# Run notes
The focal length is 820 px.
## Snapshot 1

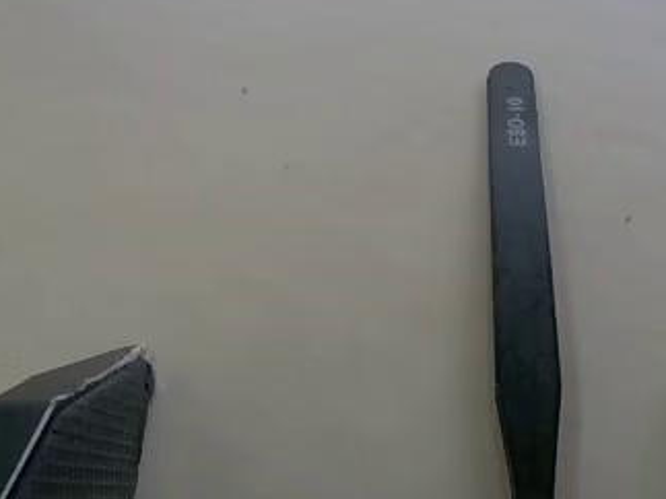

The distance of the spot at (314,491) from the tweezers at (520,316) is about 34 mm.
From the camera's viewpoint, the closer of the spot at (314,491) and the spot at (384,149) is the spot at (314,491).
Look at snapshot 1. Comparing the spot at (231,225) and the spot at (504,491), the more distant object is the spot at (231,225).
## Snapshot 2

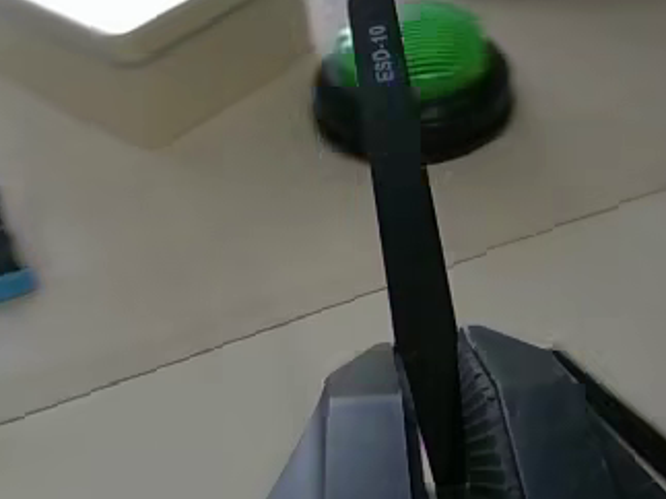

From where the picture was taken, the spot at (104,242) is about 313 mm away.
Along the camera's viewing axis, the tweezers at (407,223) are 103 mm out.
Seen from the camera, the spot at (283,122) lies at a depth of 360 mm.
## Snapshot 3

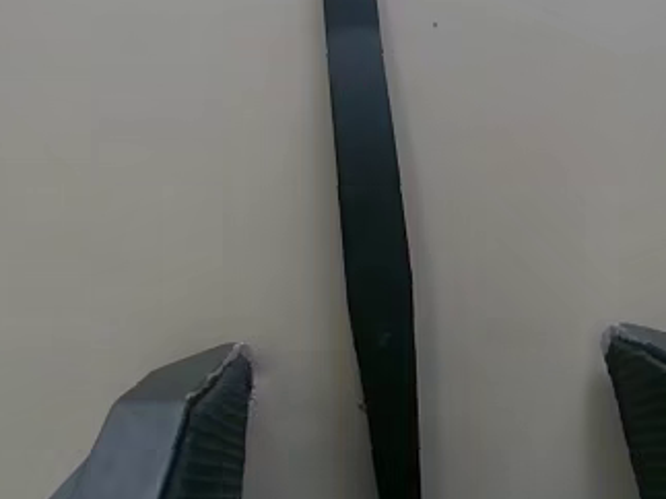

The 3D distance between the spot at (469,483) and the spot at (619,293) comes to 33 mm.
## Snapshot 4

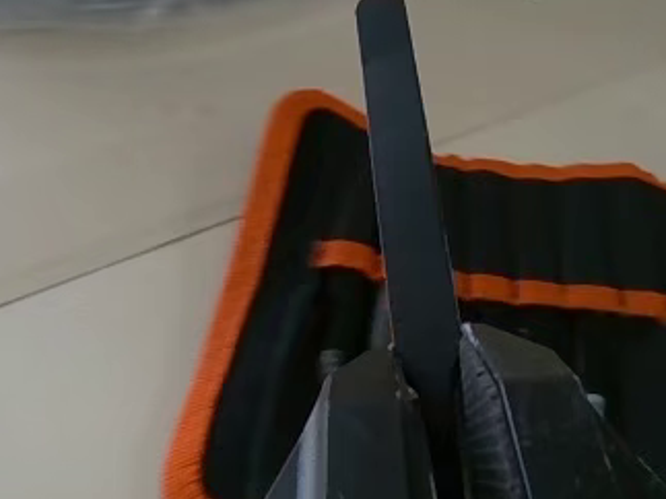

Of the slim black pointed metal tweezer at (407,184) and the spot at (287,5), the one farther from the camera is the spot at (287,5).
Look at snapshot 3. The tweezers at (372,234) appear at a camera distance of 110 mm.
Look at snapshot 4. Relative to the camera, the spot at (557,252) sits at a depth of 253 mm.
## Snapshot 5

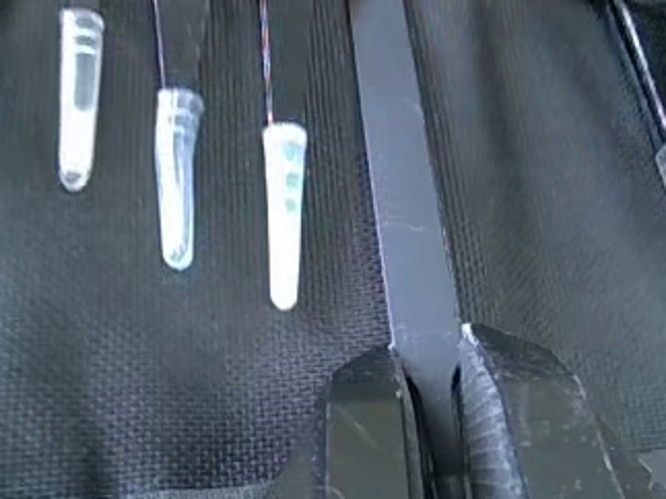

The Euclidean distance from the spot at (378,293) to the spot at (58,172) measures 45 mm.
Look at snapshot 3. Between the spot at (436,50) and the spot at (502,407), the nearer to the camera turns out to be the spot at (502,407).
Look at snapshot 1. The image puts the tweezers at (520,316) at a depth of 101 mm.
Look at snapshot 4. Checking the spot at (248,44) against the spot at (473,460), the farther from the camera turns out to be the spot at (248,44).
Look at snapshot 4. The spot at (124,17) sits 339 mm from the camera.
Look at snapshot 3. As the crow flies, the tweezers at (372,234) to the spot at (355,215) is 3 mm.
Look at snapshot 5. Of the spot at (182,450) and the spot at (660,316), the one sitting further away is the spot at (660,316).
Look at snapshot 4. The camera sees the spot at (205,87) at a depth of 328 mm.
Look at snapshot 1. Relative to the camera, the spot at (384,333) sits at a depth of 101 mm.
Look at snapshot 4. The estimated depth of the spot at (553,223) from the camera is 263 mm.
